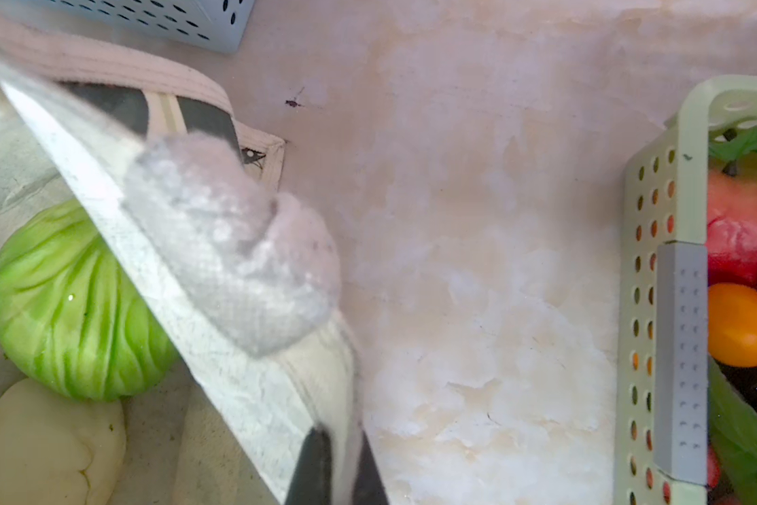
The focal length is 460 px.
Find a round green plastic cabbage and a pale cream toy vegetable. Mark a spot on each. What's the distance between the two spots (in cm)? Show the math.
Round green plastic cabbage: pixel (75, 325), depth ≈ 19.9 cm
Pale cream toy vegetable: pixel (51, 444), depth ≈ 21.1 cm
Difference across the image ≈ 5.7 cm
Depth difference = 21.1 - 19.9 = 1.2 cm
Total distance = sqrt(difference across the image^2 + depth difference^2) = sqrt(5.7^2 + 1.2^2) = 5.8 cm
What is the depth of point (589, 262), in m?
0.254
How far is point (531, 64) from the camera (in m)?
0.280
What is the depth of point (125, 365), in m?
0.206
